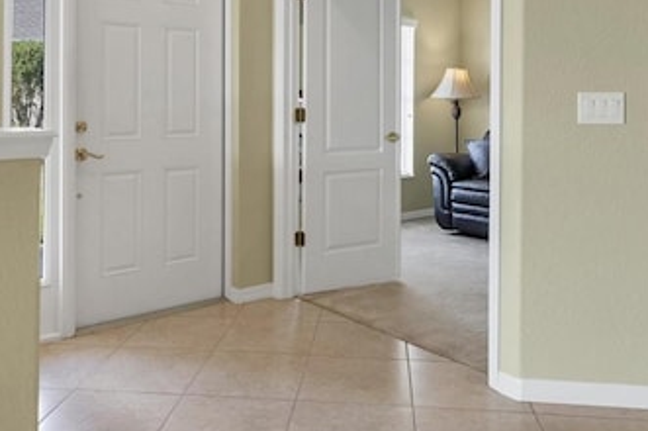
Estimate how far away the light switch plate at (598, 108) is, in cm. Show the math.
Endpoints: (576, 108), (625, 108)
True span: about 18.6 cm
Span in pixels = 625 - 576 = 49 px
Focal length: about 650 px
Distance = focal length * true span / span in pixels = 650 * 18.6 / 49 = 246.7 cm
